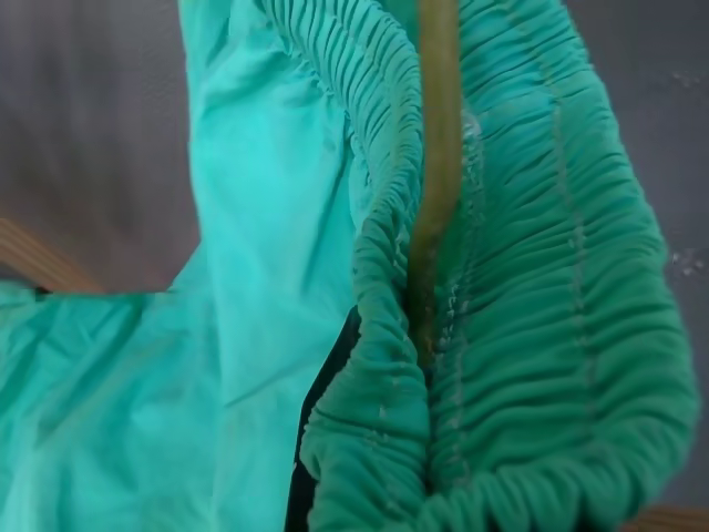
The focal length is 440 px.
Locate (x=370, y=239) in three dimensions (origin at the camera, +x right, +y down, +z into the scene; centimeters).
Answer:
(0.4, -0.5, 7.7)

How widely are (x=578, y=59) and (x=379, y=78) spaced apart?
4.5cm

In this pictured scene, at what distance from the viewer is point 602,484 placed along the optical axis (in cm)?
6.0

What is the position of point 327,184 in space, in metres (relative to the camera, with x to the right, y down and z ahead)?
(-0.007, -0.025, 0.134)

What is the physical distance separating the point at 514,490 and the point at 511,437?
0.010 meters

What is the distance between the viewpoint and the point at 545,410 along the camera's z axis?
0.071m

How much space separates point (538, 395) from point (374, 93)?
3.02 inches

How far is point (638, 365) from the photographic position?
6.9 centimetres

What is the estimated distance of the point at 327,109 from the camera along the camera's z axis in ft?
0.453

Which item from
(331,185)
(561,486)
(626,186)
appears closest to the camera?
(561,486)

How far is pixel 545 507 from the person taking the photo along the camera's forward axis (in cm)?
6.0

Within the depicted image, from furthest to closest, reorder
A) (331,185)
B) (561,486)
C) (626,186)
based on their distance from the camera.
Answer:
(331,185) → (626,186) → (561,486)

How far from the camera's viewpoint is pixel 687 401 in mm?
63

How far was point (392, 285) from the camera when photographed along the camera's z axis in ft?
0.254

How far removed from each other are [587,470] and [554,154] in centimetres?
6.1

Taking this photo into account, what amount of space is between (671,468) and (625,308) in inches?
1.01

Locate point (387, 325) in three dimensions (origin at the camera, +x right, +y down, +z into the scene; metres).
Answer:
(0.006, 0.010, 0.074)

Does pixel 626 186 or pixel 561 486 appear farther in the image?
pixel 626 186

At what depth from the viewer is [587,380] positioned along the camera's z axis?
2.83 inches

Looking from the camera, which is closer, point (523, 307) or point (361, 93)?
point (523, 307)

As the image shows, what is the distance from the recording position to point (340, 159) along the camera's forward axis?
0.441 ft

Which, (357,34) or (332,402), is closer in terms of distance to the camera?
(332,402)
